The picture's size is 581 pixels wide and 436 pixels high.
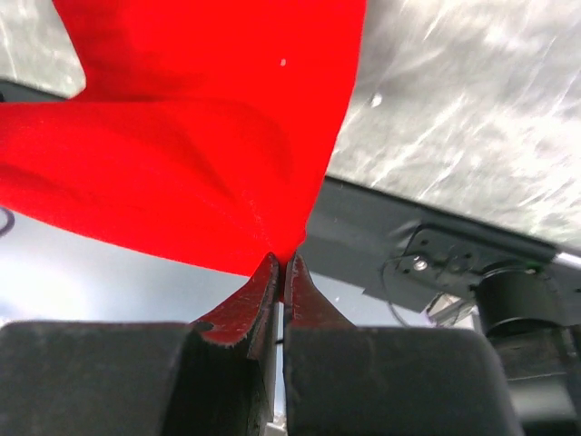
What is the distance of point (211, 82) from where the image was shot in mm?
249

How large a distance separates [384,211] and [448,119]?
0.10m

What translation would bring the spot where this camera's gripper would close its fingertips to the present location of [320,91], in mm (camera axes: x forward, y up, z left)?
(76, 98, -19)

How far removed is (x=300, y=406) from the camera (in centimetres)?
2.9

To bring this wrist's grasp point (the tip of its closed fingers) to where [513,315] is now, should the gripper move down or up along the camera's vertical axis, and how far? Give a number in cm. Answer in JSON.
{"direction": "down", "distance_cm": 5.7}

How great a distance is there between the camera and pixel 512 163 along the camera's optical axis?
0.27m

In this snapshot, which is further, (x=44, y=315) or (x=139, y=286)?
(x=44, y=315)

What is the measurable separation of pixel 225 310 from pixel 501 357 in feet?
0.72

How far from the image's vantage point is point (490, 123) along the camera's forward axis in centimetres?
25.2

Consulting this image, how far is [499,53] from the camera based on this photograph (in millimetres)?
225

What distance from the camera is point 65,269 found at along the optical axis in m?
0.50

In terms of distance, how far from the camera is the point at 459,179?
284 mm

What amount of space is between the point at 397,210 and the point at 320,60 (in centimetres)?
15.1

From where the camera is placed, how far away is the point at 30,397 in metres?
0.03

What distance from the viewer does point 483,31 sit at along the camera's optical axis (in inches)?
8.65

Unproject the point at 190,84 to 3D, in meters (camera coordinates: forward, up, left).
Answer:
(0.252, 0.094, 0.076)

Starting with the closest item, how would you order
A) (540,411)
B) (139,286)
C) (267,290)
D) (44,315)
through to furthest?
1. (267,290)
2. (540,411)
3. (139,286)
4. (44,315)

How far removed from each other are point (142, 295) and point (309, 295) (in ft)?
1.52

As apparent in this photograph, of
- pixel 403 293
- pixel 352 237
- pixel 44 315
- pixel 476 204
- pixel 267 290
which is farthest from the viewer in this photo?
pixel 44 315

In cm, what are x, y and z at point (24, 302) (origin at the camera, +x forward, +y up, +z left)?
(59.3, -14.4, 45.9)

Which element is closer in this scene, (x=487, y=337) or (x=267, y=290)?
(x=267, y=290)

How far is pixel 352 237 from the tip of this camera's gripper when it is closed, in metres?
0.20

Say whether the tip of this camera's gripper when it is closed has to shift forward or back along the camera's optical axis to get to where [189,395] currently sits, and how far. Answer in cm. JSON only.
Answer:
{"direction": "back", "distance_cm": 11.3}

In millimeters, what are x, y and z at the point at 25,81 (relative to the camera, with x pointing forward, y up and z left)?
(323, 124, 249)

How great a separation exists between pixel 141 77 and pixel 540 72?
27.2 cm

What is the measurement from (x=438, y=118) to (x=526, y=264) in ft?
0.50

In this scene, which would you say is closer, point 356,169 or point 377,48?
point 377,48
